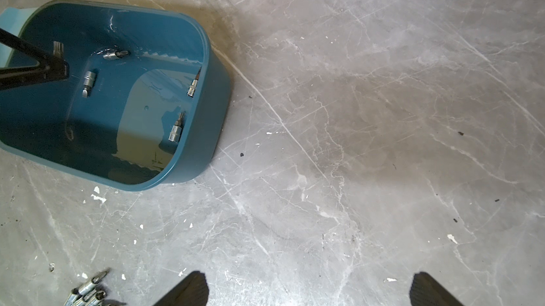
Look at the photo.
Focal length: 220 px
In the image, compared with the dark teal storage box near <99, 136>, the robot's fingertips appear lower.
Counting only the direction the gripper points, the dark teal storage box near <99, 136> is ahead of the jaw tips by 8.1 inches.
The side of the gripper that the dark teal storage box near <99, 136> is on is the left.
